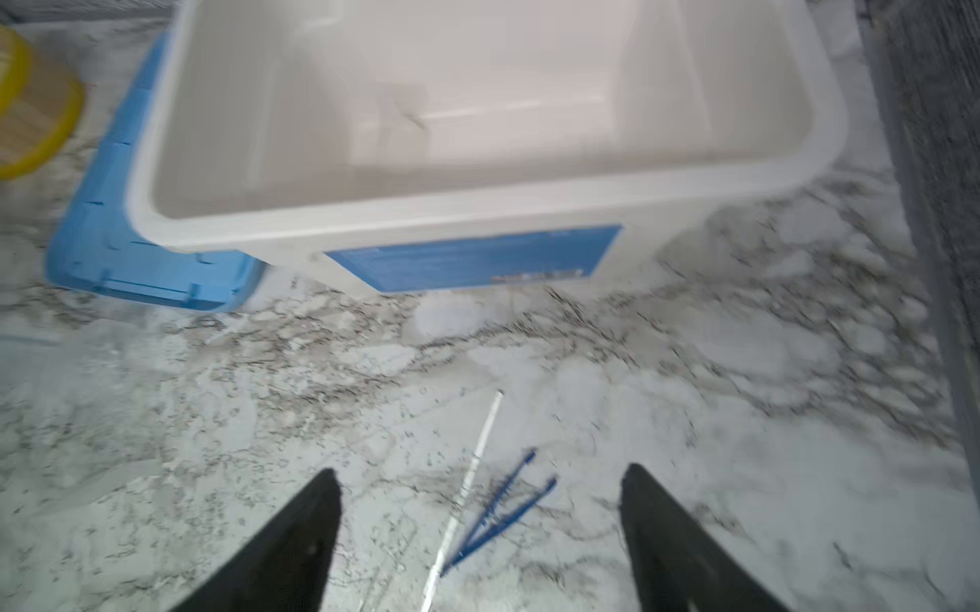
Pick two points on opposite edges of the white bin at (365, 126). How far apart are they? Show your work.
Actual span ≈ 31.8 cm
Edges: (139, 146), (841, 146)
Span in pixels = 841 − 139 = 702 px
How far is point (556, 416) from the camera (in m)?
0.279
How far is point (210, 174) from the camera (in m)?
0.198
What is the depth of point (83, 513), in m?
0.302
